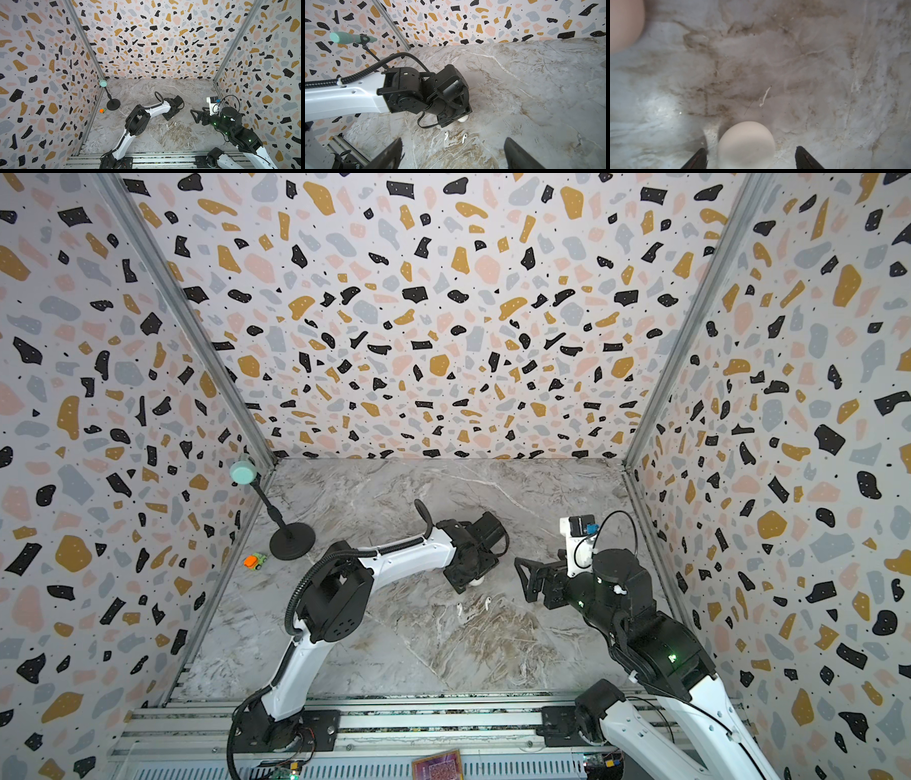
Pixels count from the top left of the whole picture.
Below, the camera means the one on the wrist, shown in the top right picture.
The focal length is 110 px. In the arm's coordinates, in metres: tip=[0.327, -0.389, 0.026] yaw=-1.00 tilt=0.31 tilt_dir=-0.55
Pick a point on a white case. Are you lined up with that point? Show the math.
White case: at (746, 160)
Spot straight below the gripper: (749, 156)
Error right in the image: about -0.005 m
Error up in the image: about 0.004 m
Image right, in the arm's axes = (cos(yaw), sin(yaw)) = (cos(-1.00), sin(-1.00)) = (0.540, -0.841)
Image up, in the arm's axes = (-sin(yaw), cos(yaw)) = (0.841, 0.540)
Move = error right * image right + error up * image up = -0.005 * (0.540, -0.841) + 0.004 * (0.841, 0.540) = (0.001, 0.006) m
Target = tip + move = (0.327, -0.389) + (0.001, 0.006) = (0.328, -0.383) m
Length of the move = sqrt(0.001^2 + 0.006^2) = 0.006 m
Lined up (within 0.02 m)? 0.006 < 0.02, so yes
